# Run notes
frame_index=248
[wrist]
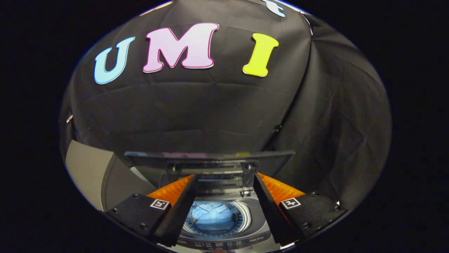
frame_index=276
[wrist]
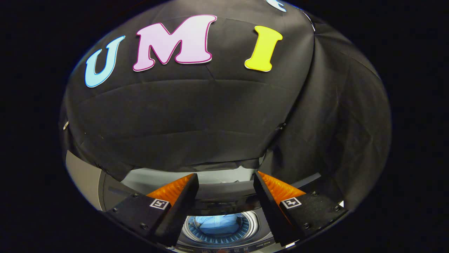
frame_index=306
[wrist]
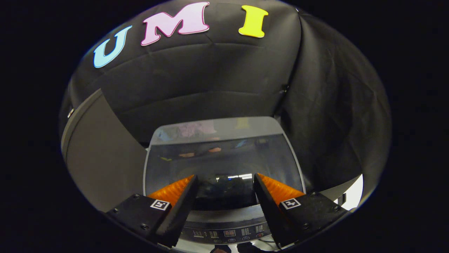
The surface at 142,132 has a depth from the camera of 662 mm.
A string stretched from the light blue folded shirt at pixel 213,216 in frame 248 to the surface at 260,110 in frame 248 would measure 1106 mm.
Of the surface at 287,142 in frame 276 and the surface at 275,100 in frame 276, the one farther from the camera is the surface at 287,142 in frame 276.
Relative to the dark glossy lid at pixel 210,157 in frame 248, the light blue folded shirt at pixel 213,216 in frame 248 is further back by 580 mm.
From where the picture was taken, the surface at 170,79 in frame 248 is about 477 mm away.
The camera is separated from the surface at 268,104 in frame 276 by 633 mm.
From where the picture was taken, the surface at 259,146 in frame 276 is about 930 mm away.
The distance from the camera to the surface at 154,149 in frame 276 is 678 mm.
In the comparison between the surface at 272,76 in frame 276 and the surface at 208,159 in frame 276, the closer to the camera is the surface at 272,76 in frame 276.
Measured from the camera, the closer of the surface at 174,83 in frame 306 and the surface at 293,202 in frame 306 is the surface at 293,202 in frame 306.
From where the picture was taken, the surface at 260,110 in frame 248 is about 735 mm away.
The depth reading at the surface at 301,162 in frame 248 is 694 mm.
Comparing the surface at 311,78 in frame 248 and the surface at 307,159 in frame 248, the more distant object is the surface at 307,159 in frame 248.
